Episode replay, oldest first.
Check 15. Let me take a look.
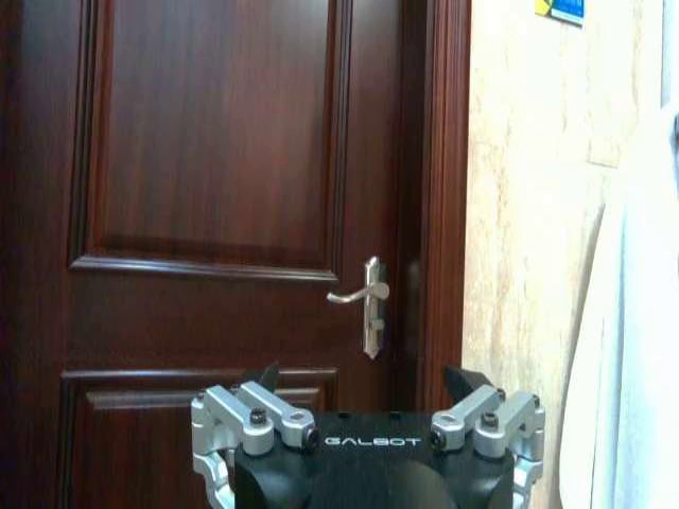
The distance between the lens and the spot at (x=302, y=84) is 66.4 cm.
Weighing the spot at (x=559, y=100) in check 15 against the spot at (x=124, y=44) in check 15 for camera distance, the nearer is the spot at (x=124, y=44) in check 15.
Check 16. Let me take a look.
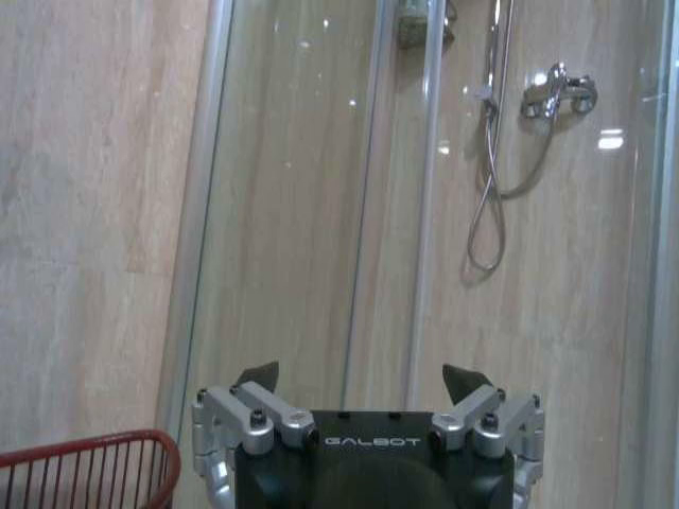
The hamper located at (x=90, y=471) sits 54.0 cm from the camera.
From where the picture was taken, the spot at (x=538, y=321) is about 106.7 cm away.
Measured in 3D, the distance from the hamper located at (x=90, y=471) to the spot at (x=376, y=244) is 51.9 cm.
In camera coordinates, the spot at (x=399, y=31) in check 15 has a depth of 71.6 cm.
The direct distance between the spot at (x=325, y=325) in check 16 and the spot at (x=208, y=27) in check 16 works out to 51.6 cm.
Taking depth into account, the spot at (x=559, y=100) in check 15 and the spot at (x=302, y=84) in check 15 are 50.3 cm apart.
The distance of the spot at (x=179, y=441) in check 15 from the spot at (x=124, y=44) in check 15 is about 51.9 cm.
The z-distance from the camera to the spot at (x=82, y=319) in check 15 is 55.8 cm.
